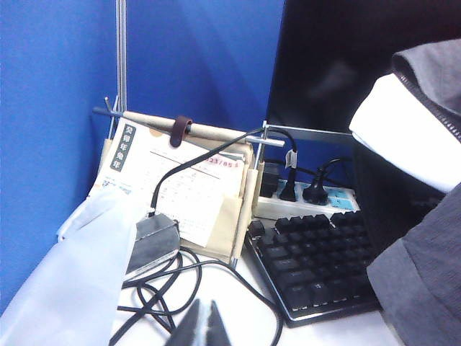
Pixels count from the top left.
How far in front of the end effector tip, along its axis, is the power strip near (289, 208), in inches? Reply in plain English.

Only counting the approach direction, the power strip near (289, 208) is forward of the fingertip plane by 13.6 inches.

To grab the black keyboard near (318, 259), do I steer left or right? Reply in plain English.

Measured against the claw, the black keyboard near (318, 259) lies right.

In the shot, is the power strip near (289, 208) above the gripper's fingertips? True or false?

True.

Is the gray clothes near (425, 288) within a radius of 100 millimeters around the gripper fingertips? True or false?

False

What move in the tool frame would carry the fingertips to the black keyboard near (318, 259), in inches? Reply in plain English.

In the end effector's own frame, reaching the black keyboard near (318, 259) takes a move of 3.9 inches right, 7.3 inches down and 8.5 inches forward.

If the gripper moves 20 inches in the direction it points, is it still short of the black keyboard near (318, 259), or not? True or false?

False

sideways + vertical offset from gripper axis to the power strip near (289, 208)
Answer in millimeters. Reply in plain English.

The in-plane displacement from the gripper axis to the power strip near (289, 208) amounts to 87 millimeters right and 208 millimeters down.

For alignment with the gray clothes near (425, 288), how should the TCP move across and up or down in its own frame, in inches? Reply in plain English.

The alignment correction needed for the gray clothes near (425, 288) in the gripper's own frame is 5.5 inches right and 4.0 inches down.

